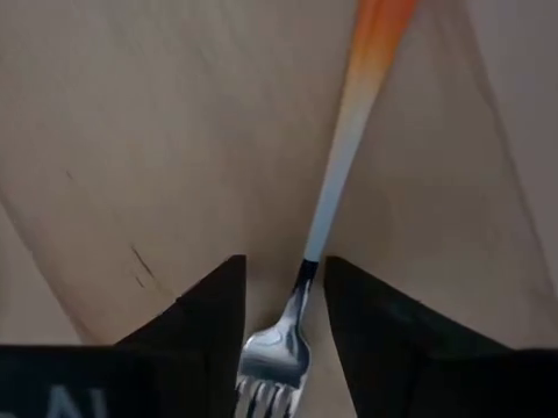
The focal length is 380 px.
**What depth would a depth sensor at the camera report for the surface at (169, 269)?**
5 inches

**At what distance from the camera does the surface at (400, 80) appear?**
4 inches

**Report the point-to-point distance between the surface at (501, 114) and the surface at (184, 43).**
3 inches

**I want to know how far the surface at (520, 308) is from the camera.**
5 inches

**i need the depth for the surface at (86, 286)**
5 inches

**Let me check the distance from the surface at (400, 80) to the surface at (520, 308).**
3 inches

